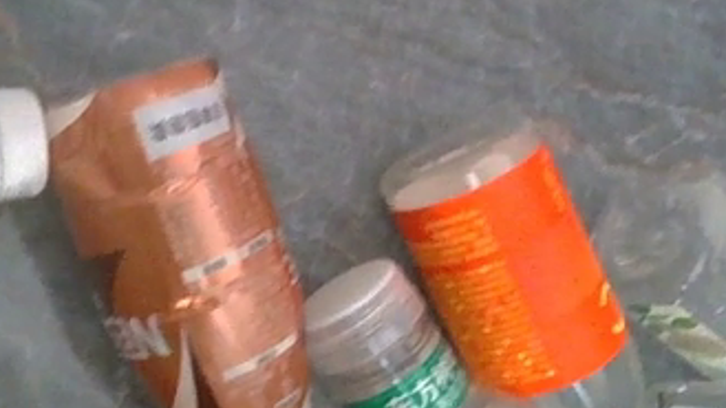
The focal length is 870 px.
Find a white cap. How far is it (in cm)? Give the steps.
Position in the image: (12, 113)
Edges: (6, 89), (20, 196)
Span in pixels = √((20 − 6)² + (196 − 89)²) = 108 px
Actual span ≈ 2.8 cm
Depth = focal length × actual span / span in pixels = 870 × 2.8 / 108 = 22.6 cm
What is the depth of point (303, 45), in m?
0.33
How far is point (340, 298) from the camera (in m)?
0.27
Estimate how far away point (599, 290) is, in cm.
29.4
